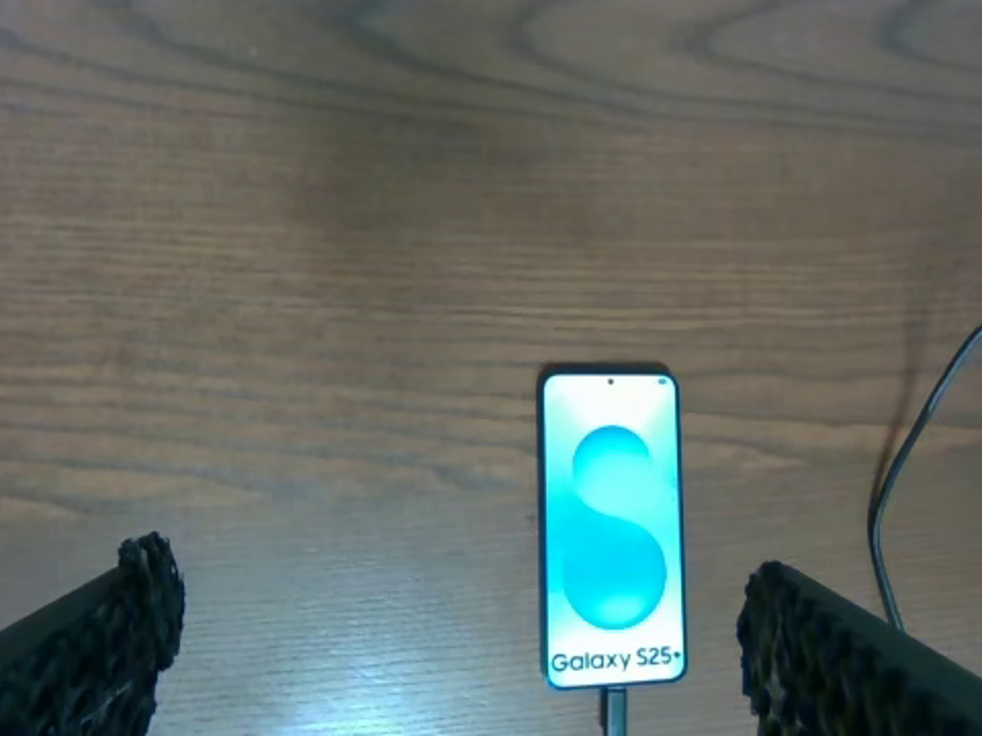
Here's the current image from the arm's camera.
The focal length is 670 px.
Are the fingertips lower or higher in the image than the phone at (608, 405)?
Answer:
lower
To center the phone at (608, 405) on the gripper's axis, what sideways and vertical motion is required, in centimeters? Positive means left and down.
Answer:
(-7.6, 9.5)
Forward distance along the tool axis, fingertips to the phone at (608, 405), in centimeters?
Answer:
22.9
